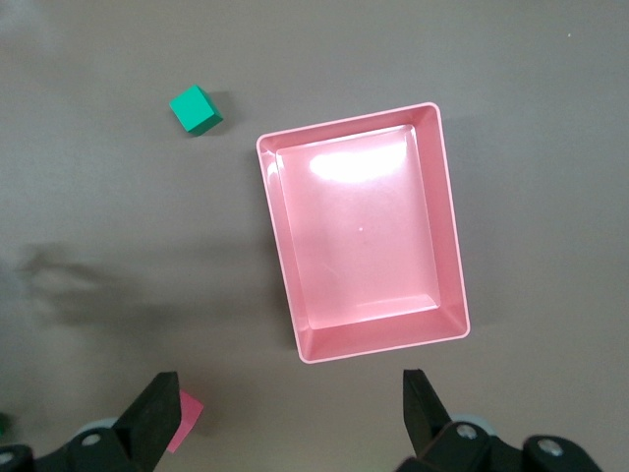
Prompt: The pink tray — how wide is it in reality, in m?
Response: 0.248 m.

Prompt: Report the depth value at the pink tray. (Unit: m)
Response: 0.530 m.

